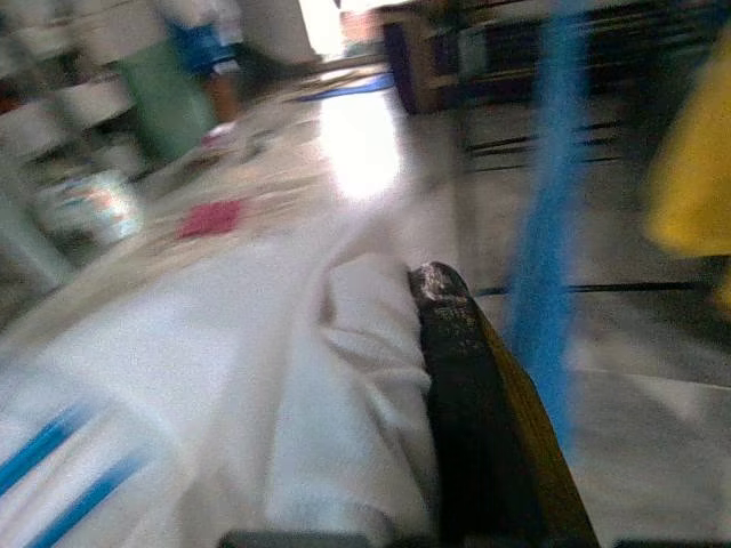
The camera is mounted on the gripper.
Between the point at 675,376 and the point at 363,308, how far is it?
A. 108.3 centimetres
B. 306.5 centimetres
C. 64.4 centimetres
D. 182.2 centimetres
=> A
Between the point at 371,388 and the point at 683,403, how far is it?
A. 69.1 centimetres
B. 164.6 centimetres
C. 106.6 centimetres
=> C
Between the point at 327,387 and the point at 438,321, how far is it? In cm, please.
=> 2.0 centimetres.
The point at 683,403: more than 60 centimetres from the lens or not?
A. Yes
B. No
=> A
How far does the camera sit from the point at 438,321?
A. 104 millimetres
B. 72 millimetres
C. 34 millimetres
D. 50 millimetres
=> B
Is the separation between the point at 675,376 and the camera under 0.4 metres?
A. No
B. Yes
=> A
